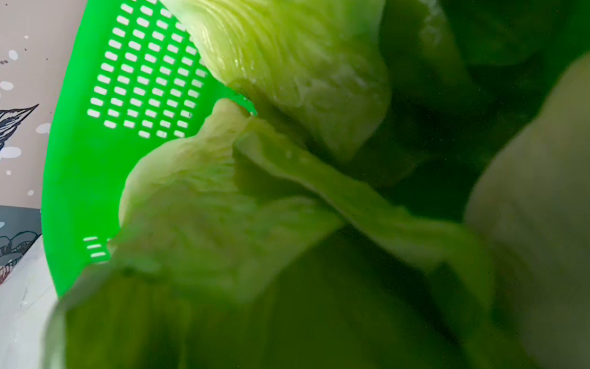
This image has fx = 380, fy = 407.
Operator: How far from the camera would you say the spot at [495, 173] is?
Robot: About 95 mm from the camera.
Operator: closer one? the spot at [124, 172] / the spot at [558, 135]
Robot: That would be the spot at [558, 135].
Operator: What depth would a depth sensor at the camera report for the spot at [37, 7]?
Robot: Close to 407 mm.
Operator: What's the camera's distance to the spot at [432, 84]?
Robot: 106 mm, roughly.
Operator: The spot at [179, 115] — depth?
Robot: About 254 mm.
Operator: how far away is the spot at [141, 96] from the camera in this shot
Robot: Estimated at 235 mm.
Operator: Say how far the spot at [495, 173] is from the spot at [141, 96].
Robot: Around 207 mm.
